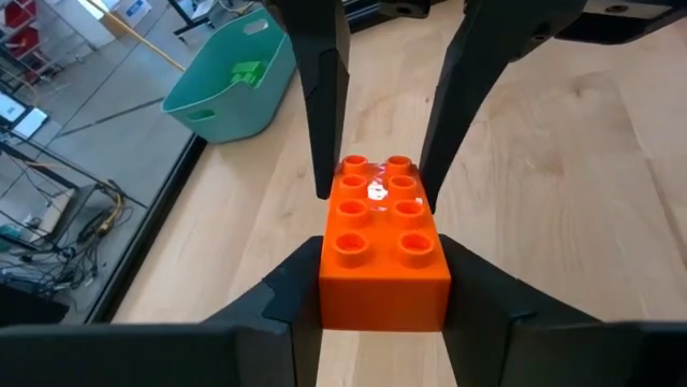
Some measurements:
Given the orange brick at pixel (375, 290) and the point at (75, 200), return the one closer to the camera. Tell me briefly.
That would be the orange brick at pixel (375, 290).

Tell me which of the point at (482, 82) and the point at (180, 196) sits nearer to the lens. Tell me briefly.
That's the point at (482, 82).

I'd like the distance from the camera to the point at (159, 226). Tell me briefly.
I'd estimate 43.4 cm.

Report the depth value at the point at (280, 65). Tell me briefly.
Looks like 47.4 cm.

